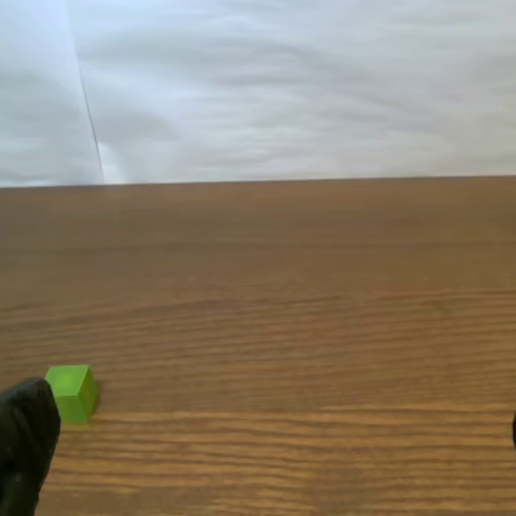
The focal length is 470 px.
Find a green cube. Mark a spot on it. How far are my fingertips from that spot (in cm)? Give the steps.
Where the fingertips would meet: at (284, 407), depth: about 9.9 cm
Green cube: at (70, 379), depth: about 30.4 cm
Ahead = object depth - fingertip depth = 30.4 - 9.9 = 20.5 cm
Right of the fingertips: about -13.8 cm
Down from the fingertips: about 4.5 cm
Total distance = sqrt(ahead^2 + right^2 + down^2) = sqrt(20.5^2 + (-13.8)^2 + 4.5^2) = 25.1 cm
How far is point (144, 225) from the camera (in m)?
0.538
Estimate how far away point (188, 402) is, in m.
0.317
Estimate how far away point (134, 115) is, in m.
0.590
